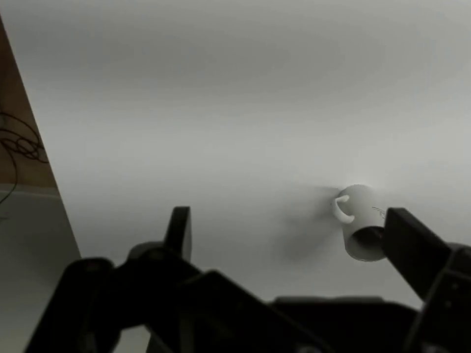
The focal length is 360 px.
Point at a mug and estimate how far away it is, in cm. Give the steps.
Pixel: (358, 210)
Endpoints: (349, 186), (376, 260)
Size in the image = sqrt((376 - 349)^2 + (260 - 186)^2) = 79 px
Real size ≈ 14.4 cm
Distance from the camera = focal length * real size / size in the image = 360 * 14.4 / 79 = 65.6 cm
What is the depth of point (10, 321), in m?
1.23
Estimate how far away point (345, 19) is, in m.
0.53
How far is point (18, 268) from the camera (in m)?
1.41
